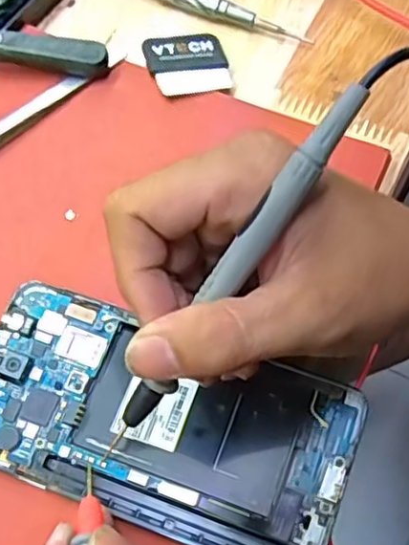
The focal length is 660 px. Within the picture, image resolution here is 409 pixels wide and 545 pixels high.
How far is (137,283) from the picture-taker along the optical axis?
20.5 centimetres

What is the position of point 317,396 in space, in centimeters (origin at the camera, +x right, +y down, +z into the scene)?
(4.3, 4.9, 25.2)

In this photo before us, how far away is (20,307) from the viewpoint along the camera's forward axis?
268 millimetres

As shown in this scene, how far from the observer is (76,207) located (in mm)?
301

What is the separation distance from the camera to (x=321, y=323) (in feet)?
0.651

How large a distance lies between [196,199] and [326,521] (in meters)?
0.124

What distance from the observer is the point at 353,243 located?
209mm

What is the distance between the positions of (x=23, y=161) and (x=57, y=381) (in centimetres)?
11.5

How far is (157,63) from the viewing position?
33.7 centimetres

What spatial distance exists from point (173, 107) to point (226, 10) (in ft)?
0.225

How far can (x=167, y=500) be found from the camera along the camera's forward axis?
0.755 feet

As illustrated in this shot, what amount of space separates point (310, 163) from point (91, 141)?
155 mm

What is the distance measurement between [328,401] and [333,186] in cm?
8.6

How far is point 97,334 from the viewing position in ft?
0.858

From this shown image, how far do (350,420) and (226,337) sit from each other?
0.273ft

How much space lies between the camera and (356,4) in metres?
0.361

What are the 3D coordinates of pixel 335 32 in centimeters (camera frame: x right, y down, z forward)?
(6.5, -11.8, 35.7)

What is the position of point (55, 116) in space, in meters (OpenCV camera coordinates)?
(-0.072, -0.073, 0.323)
